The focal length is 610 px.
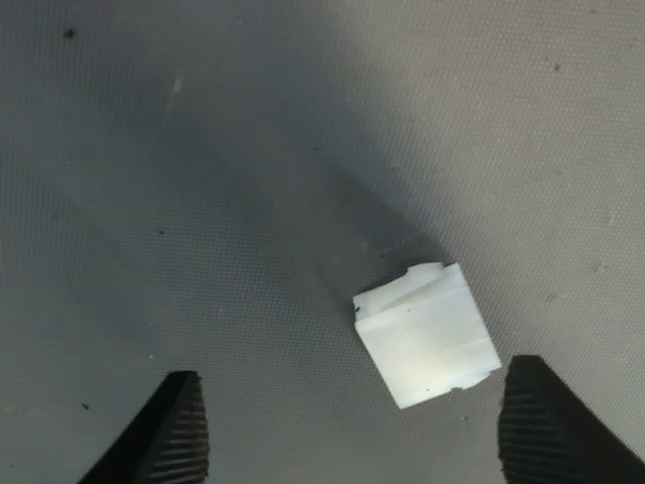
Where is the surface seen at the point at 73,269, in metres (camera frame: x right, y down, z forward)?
(-0.054, 0.006, 0.132)

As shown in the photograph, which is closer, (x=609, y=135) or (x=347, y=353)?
(x=609, y=135)

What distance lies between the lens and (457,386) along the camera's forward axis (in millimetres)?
134

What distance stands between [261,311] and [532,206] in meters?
0.062

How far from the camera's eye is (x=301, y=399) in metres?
0.149

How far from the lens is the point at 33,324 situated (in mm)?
138

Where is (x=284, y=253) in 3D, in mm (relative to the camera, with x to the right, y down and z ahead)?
(-8, 3, 131)

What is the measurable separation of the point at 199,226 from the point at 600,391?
0.103 meters

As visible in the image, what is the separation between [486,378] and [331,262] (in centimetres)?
4.9

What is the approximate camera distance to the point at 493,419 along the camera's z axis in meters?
0.153

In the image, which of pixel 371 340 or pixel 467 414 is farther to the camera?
pixel 467 414

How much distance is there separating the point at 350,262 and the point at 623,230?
5.8cm

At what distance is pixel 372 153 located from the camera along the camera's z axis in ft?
0.399

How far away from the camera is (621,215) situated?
0.421ft

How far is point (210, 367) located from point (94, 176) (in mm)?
51

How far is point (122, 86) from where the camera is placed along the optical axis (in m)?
0.115

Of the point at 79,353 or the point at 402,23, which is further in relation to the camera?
the point at 79,353

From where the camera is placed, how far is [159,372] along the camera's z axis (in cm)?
14.5

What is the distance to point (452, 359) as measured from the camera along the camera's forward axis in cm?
13.0

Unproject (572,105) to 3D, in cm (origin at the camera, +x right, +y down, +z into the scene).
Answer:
(4.8, -2.6, 11.8)

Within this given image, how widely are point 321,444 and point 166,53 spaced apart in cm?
10.0
